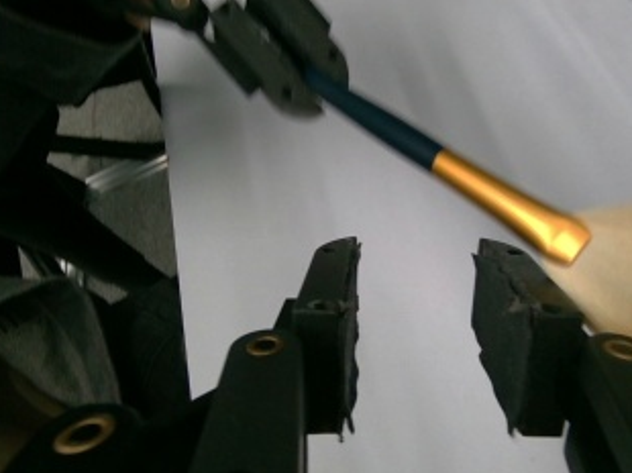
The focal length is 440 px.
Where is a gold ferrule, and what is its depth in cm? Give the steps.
Pixel: (549, 229)
Opposite edges: (432, 168), (581, 248)
Size in the image = sqrt((581 - 432)**2 + (248 - 168)**2) = 169 px
Actual size ~ 3.3 cm
Depth = focal length * actual size / size in the image = 440 * 3.3 / 169 = 8.6 cm
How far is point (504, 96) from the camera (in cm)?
23.5
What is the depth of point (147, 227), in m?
1.149
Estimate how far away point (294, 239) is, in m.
0.246
